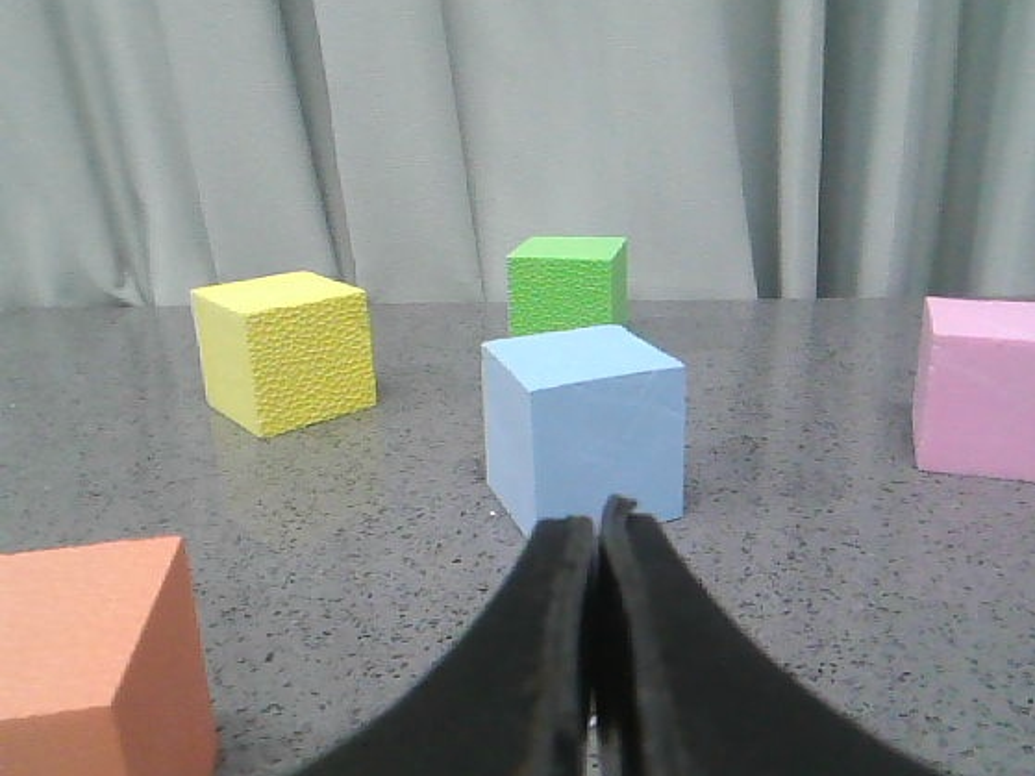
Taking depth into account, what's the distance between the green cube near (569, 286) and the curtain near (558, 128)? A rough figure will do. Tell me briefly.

Estimated: 16 centimeters.

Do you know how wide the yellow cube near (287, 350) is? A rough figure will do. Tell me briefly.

Around 9 centimeters across.

